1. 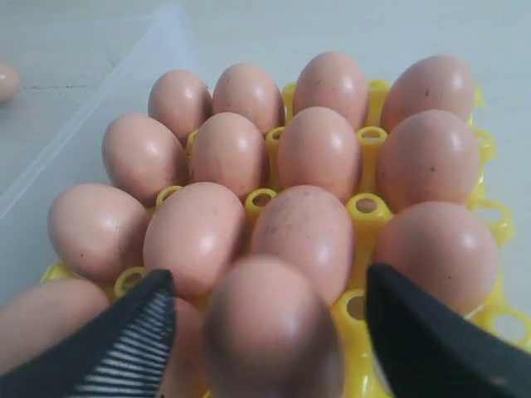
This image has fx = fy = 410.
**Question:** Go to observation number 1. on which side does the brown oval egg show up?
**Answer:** left

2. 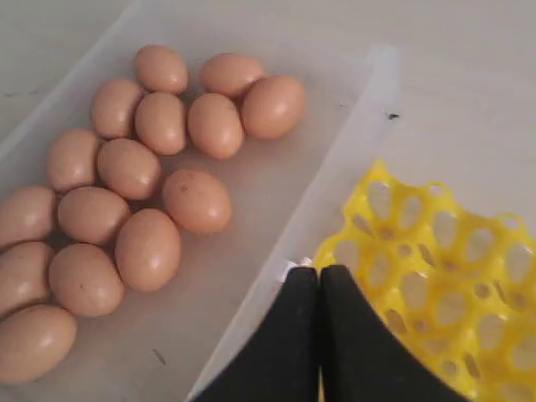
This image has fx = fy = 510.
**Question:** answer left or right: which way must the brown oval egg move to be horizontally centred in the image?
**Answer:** right

